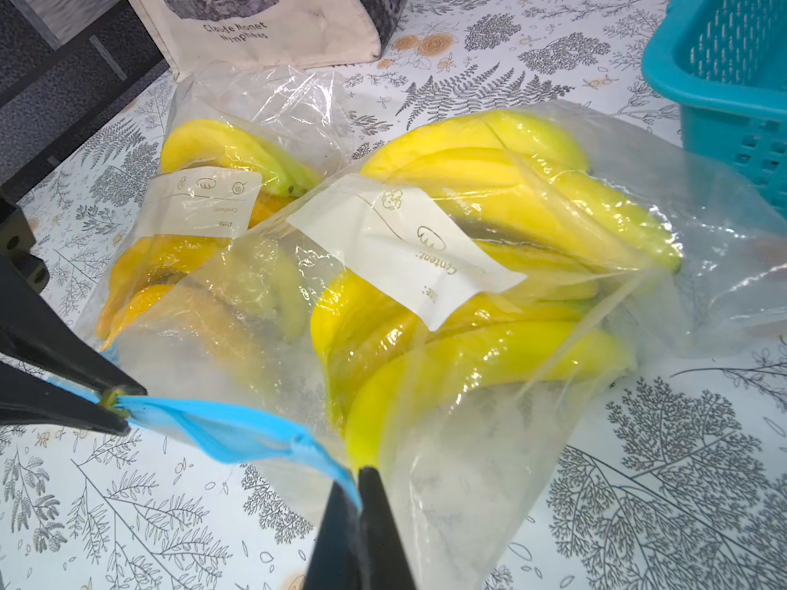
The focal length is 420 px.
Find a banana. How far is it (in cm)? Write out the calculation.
Pixel: (525, 134)
Edges: (381, 148), (573, 138)
Apparent size = √((573 − 381)² + (148 − 138)²) = 192 px
True size ≈ 10.9 cm
Distance = focal length × true size / apparent size = 420 × 10.9 / 192 = 23.8 cm
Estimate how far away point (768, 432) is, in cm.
19.2
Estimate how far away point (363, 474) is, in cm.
9.0
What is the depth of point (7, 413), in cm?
14.5
